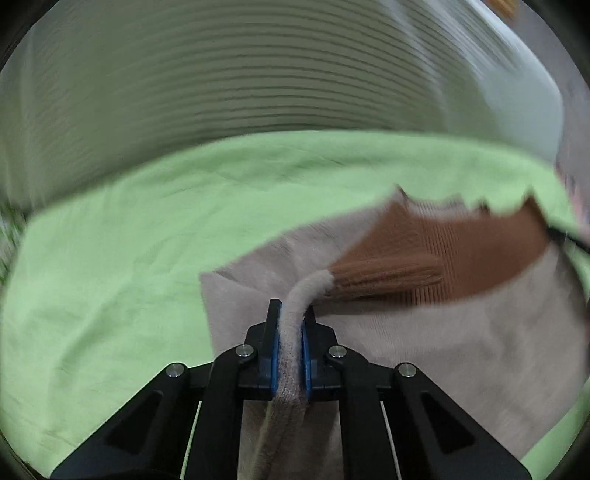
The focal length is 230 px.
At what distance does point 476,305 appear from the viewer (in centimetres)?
11.9

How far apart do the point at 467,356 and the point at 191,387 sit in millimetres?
153

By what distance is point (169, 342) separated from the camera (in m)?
0.130

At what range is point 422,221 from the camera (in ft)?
0.511

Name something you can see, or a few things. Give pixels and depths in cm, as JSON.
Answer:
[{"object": "small beige sweater", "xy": [424, 340], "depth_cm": 10.8}, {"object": "green sheet", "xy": [129, 240], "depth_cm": 15.4}]

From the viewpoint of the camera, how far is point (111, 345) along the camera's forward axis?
0.120 metres

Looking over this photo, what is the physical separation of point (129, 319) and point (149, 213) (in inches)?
3.53

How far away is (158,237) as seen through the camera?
0.159 m

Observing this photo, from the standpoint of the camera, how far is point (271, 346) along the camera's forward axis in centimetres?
8.0

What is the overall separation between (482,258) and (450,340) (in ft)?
0.282

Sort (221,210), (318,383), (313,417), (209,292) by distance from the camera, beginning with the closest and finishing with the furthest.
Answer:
(318,383), (313,417), (209,292), (221,210)

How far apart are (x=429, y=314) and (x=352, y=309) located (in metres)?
0.052

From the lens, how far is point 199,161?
18.8cm

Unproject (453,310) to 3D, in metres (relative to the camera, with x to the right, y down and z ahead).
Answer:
(0.108, 0.041, 0.120)

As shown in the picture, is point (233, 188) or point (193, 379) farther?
point (233, 188)

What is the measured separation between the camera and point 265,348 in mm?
79

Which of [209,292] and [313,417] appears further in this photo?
[209,292]

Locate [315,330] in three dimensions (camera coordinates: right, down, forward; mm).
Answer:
(10, 34, 90)
